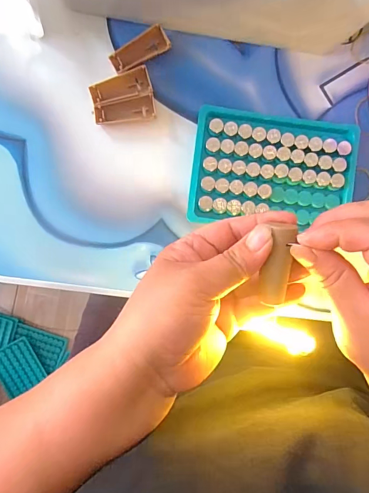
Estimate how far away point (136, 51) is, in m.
0.29
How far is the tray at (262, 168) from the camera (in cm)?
29.4
